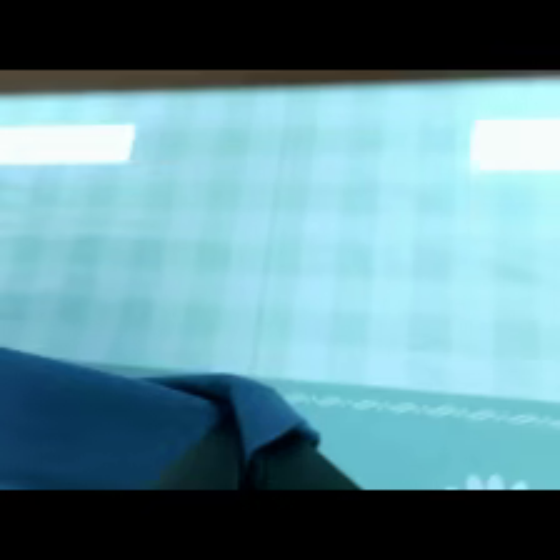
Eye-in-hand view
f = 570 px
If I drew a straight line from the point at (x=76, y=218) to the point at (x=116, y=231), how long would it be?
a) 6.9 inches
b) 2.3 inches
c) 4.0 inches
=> b)
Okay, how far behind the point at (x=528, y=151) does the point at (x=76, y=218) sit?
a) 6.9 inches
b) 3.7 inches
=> b)
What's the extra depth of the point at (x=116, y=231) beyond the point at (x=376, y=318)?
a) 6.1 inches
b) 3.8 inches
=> b)
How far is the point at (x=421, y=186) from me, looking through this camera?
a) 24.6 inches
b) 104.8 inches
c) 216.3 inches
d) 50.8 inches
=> a)
